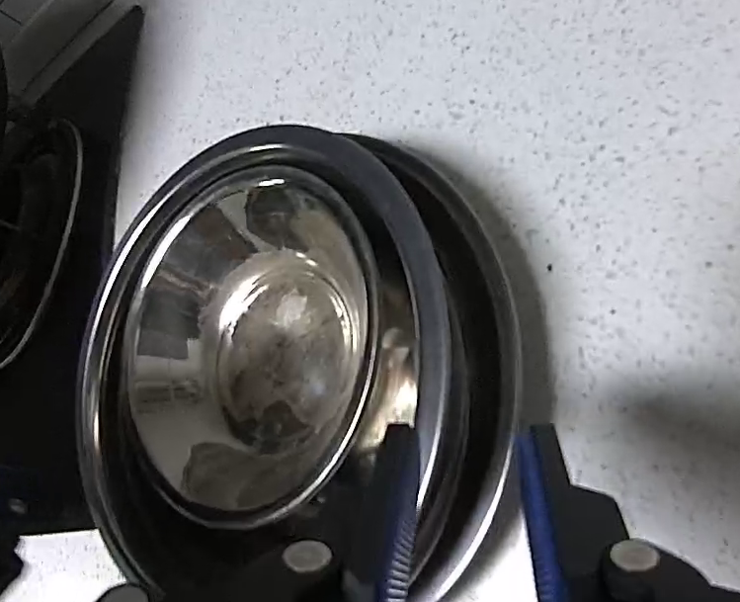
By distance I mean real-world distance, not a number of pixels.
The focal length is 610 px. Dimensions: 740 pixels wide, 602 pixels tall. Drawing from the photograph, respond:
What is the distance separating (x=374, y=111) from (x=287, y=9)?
115 millimetres

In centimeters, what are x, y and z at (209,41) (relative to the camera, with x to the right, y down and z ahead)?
(-10.7, -16.2, 35.0)

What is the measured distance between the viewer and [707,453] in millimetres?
157

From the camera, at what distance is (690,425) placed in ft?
0.532

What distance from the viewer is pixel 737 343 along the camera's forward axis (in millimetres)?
160

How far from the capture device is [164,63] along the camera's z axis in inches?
14.63

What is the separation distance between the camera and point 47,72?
52.7 centimetres

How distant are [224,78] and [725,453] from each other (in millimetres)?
314

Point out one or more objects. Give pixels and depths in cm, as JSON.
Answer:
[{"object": "speckled counter", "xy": [726, 61], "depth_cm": 17.9}]

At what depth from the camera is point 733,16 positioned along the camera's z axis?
0.180 m

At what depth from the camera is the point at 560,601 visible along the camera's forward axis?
0.236ft

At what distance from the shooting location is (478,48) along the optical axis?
0.238 m

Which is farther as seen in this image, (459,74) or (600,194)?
(459,74)

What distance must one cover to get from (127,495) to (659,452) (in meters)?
0.203

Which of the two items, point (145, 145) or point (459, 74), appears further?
point (145, 145)

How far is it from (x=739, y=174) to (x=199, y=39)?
329mm

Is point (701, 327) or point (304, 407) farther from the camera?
point (304, 407)

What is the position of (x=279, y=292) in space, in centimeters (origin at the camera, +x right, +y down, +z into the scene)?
(-3.8, -0.4, 24.9)
